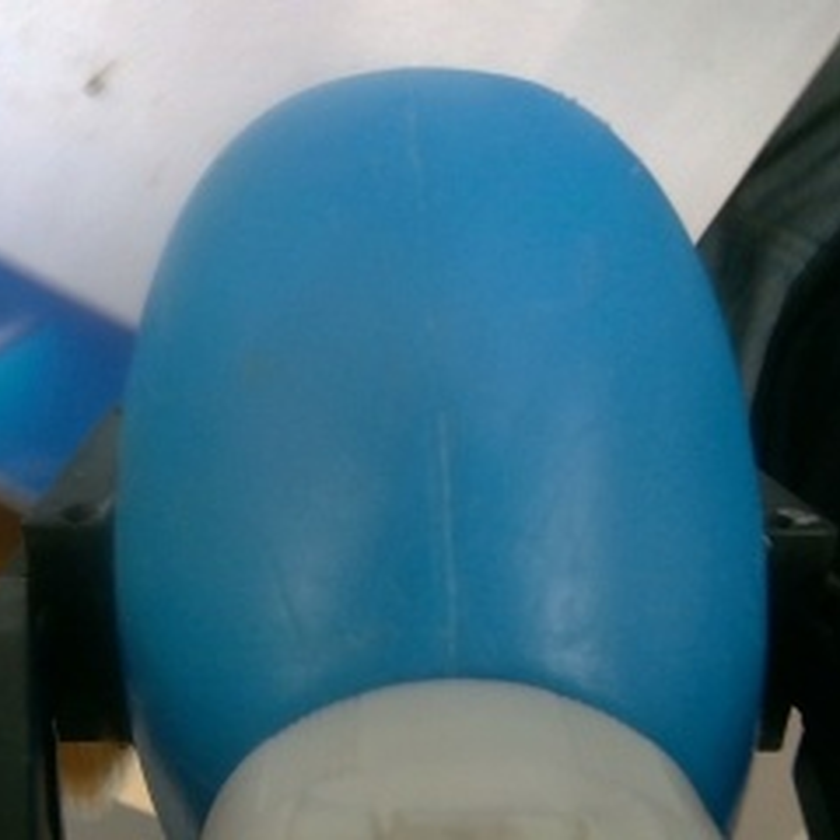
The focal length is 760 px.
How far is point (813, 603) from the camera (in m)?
0.079
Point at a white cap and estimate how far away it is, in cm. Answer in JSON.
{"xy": [453, 761], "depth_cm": 5.4}
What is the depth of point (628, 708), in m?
0.061
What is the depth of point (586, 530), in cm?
6.4
